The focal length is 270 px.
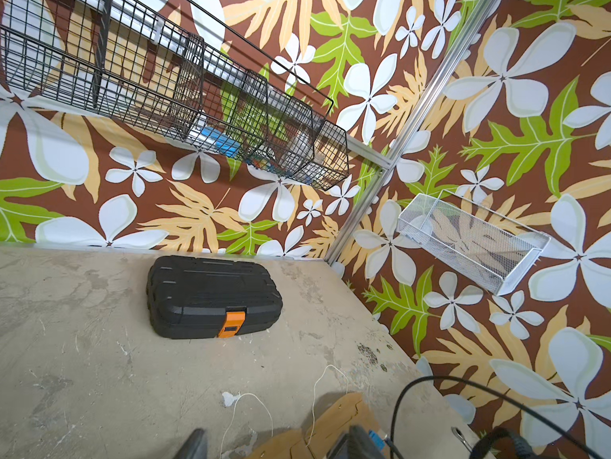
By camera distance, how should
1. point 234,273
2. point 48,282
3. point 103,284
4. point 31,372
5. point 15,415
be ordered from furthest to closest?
point 234,273 → point 103,284 → point 48,282 → point 31,372 → point 15,415

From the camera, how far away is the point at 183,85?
0.418 meters

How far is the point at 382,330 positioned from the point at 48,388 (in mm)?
705

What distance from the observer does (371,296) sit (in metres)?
0.893

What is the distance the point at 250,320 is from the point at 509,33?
89.0cm

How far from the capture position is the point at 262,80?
47.8 centimetres

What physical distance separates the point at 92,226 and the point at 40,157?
0.453 feet

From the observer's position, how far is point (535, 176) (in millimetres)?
635

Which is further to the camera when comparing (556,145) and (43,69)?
(556,145)

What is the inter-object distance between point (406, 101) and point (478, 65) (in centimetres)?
18.8

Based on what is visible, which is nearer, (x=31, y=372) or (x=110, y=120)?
(x=31, y=372)

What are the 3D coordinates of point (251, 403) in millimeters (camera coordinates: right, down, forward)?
(-82, 244, 398)

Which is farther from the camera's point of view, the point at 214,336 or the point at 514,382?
the point at 514,382

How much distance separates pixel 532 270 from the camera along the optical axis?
0.623 metres

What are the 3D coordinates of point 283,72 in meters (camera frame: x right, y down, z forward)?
(-0.045, -0.292, 0.522)

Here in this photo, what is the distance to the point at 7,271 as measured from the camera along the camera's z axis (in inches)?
13.40

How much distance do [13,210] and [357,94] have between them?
0.718 meters

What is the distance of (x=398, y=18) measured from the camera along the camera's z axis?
60.9 centimetres

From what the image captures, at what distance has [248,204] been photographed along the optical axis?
26.05 inches

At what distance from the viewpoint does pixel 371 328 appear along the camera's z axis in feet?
2.438

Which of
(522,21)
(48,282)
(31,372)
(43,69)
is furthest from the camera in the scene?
(522,21)

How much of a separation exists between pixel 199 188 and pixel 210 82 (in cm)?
20.4

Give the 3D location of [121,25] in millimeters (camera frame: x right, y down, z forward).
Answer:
(-255, -264, 342)
